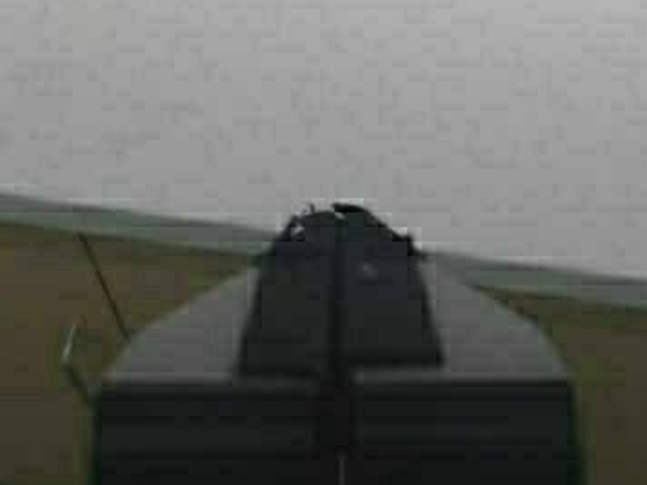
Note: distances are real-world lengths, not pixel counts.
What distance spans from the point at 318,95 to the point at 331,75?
14mm

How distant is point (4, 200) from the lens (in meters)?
0.571

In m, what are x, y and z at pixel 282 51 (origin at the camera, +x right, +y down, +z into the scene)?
(-0.021, -0.099, 0.603)

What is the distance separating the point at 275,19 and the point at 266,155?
8.4cm

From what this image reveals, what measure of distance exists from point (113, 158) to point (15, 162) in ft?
0.158

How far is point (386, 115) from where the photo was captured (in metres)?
0.583

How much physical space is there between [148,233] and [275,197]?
0.206 ft

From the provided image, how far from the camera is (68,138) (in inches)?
23.07

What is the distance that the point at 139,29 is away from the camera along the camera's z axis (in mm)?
614

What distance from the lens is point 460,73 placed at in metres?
0.592

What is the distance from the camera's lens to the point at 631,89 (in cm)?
58.3

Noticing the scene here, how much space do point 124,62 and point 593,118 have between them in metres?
0.241

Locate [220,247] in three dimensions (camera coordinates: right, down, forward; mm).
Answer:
(-48, 2, 553)

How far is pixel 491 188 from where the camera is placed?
0.562 metres

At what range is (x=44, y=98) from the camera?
0.597m

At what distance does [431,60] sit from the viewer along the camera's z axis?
0.596 meters

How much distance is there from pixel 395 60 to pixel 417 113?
0.111 ft

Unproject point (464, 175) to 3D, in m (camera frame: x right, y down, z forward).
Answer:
(0.069, -0.033, 0.565)
